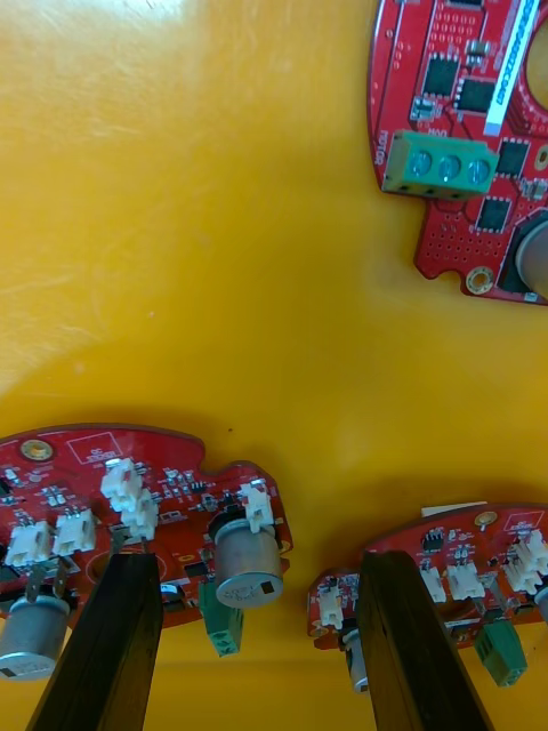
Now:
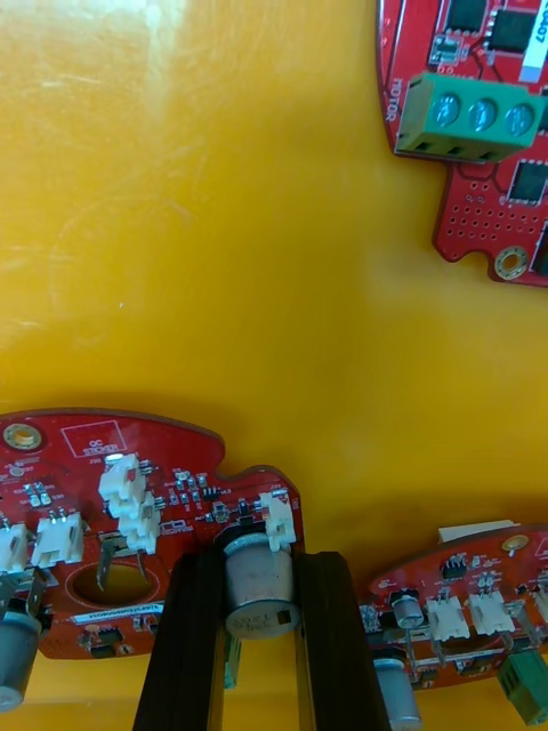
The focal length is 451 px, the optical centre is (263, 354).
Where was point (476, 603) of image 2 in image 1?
[453, 573]
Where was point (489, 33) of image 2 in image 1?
[458, 97]
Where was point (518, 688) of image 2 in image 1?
[492, 653]
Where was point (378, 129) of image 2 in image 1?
[368, 170]
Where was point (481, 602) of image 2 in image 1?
[457, 572]
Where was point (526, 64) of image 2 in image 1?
[489, 121]
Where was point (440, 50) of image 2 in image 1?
[418, 109]
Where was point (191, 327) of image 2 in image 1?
[209, 331]
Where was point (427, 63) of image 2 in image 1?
[408, 119]
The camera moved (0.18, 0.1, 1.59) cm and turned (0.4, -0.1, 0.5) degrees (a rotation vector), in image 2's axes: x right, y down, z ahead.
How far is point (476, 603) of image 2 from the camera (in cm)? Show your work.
Match in image 1: (453, 573)
Lens distortion: small
Corrected for the turn = (453, 573) rotated by (-0.4, 0.1, -0.5) degrees = (457, 575)
Shift in y = 575 - 603 = -28 px
Pixels from centre = 575 - 354 = 221 px
Depth = (focal length · move down - pixels from centre · move ahead) / shift = (451 · 0.1 - 221 · 1.59) / (-28) = (45.1 - 351.39) / (-28) = -306.29 / (-28) = 10.9 cm
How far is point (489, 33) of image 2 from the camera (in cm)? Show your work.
Match in image 1: (458, 97)
Lens distortion: small
Corrected for the turn = (458, 97) rotated by (-0.4, 0.1, -0.5) degrees = (456, 99)
Shift in y = 99 - 33 = 66 px
Pixels from centre = 99 - 354 = -255 px
Depth = (focal length · move down - pixels from centre · move ahead) / shift = (451 · 0.1 - (-255) · 1.59) / 66 = (45.1 - (-405.45)) / 66 = 450.55 / 66 = 6.8 cm
